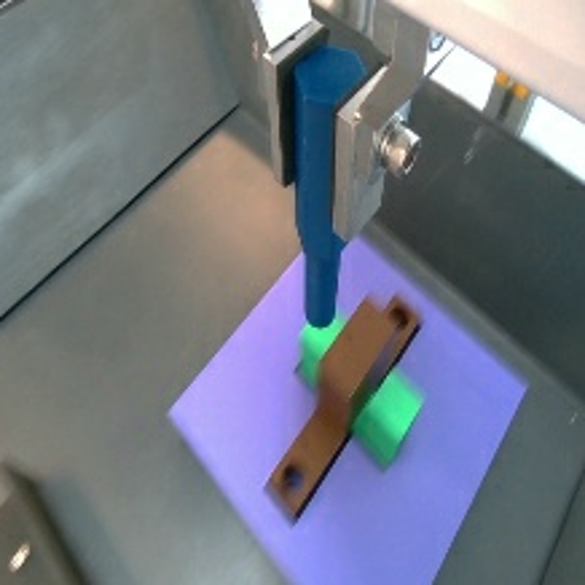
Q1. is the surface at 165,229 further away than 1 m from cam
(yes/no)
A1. no

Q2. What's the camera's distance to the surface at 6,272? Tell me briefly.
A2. Around 0.476 m.

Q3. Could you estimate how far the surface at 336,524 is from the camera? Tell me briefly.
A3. It's roughly 0.334 m from the lens.

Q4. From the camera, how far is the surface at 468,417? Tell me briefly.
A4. The depth is 0.365 m.

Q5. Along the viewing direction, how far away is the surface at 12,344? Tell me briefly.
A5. 0.466 m from the camera.

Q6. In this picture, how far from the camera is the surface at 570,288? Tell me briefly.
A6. 0.389 m, roughly.

